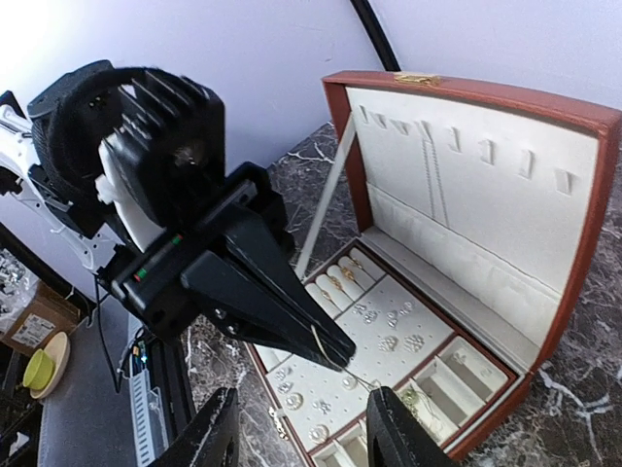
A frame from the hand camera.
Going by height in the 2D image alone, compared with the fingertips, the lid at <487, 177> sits higher.
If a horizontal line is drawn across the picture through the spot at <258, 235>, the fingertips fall below it.
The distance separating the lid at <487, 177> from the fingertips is 7 inches.
